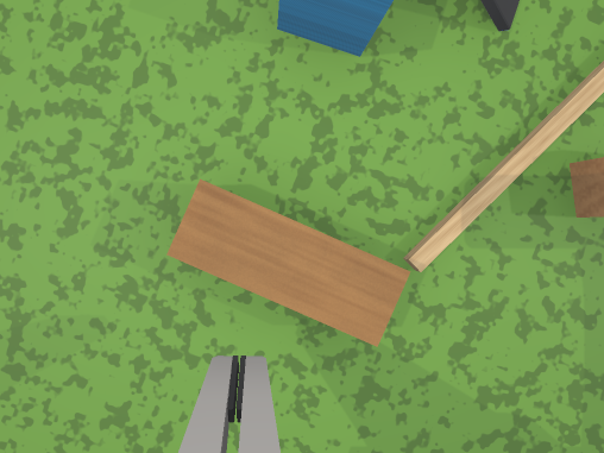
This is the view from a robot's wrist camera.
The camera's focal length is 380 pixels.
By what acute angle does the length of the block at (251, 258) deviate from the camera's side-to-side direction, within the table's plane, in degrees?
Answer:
24°
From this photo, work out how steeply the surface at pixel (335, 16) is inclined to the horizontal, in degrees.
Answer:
90°
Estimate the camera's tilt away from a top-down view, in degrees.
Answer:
6°
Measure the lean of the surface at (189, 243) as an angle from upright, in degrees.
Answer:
90°
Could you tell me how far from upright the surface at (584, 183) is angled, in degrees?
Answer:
0°
